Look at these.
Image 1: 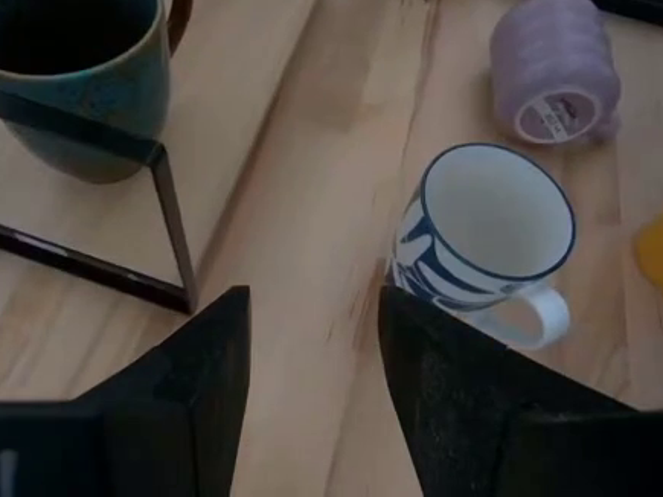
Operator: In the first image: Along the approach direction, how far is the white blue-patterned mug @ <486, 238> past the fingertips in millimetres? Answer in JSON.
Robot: {"answer_mm": 142}
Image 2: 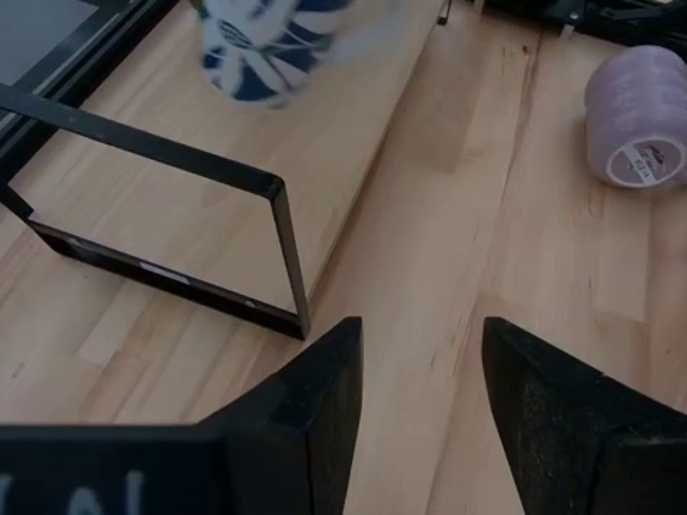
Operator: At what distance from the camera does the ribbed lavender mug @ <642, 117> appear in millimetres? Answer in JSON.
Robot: {"answer_mm": 368}
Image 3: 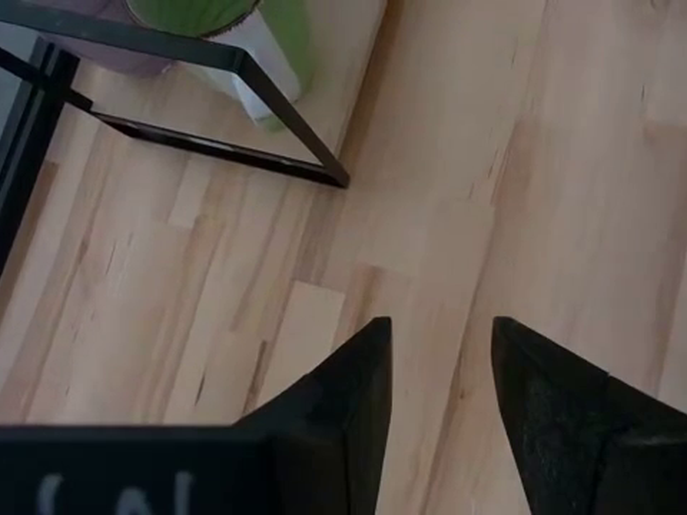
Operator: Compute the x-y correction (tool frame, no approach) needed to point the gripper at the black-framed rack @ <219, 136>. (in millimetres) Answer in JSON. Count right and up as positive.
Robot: {"right_mm": -145, "up_mm": 27}
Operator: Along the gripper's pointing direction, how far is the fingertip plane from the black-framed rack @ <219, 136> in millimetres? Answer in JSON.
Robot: {"answer_mm": 246}
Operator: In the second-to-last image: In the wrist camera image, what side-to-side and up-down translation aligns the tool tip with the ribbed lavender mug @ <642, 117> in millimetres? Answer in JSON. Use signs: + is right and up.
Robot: {"right_mm": 193, "up_mm": 38}
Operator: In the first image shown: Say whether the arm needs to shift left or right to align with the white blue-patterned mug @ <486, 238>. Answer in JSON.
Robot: {"answer": "right"}
